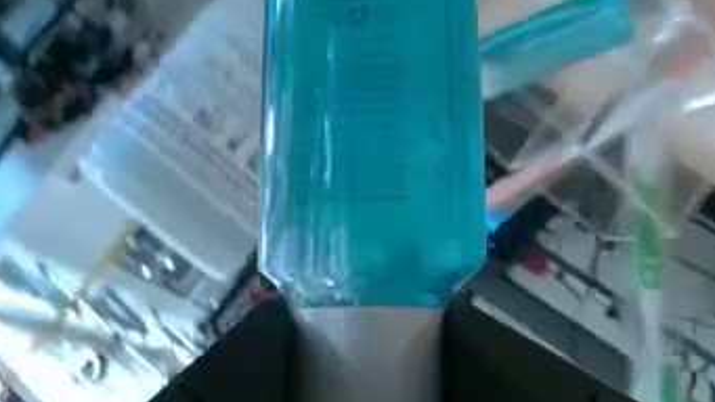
Measure the straight-line distance from the blue tube at 372,93 to point 296,392. Report lengths in cm. A rough figure will do. Write numbers in words.
Four centimetres.
how far away is point 497,24 from the camera in this shot
Report lengths in cm. A rough figure will do. Write numbers in words.
Forty centimetres.
Next, the distance between point 305,3 and point 378,384. Report lengths in cm. A rough figure will do. Write numbers in words.
Six centimetres.
